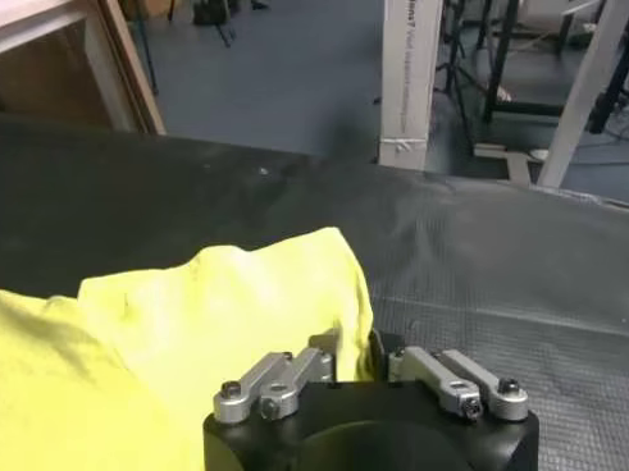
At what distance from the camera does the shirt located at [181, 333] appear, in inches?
Looks like 9.8 inches.
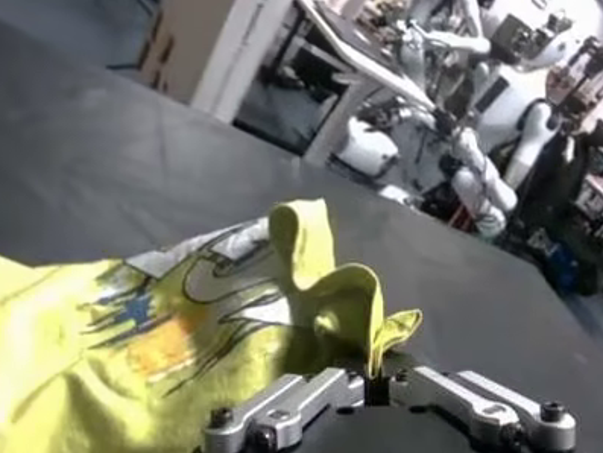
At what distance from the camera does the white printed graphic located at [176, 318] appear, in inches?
Looks like 11.3 inches.
